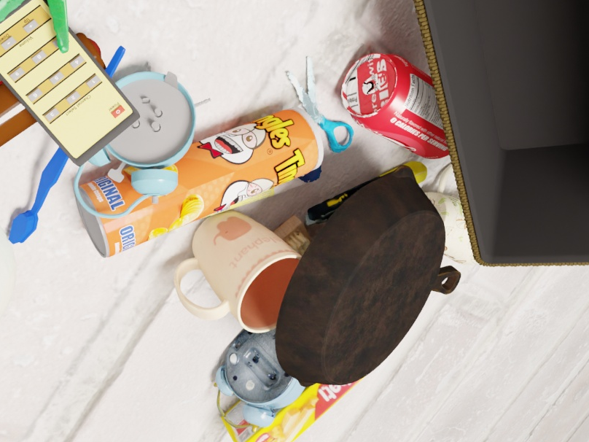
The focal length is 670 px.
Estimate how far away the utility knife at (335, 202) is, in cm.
73.9
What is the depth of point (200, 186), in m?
0.546
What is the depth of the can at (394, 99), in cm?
67.1
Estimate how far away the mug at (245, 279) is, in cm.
62.5
